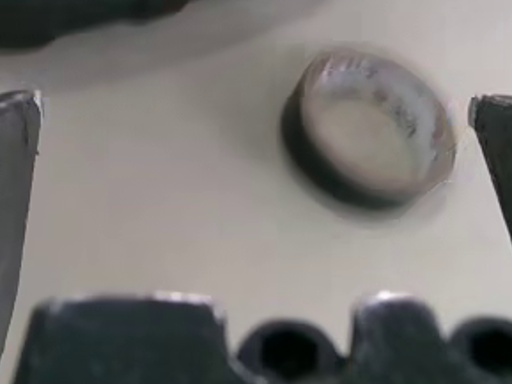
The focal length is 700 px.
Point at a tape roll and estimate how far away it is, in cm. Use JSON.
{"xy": [367, 128], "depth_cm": 20.4}
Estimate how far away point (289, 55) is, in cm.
21.8
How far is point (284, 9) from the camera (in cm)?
22.9
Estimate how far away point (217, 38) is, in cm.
21.4
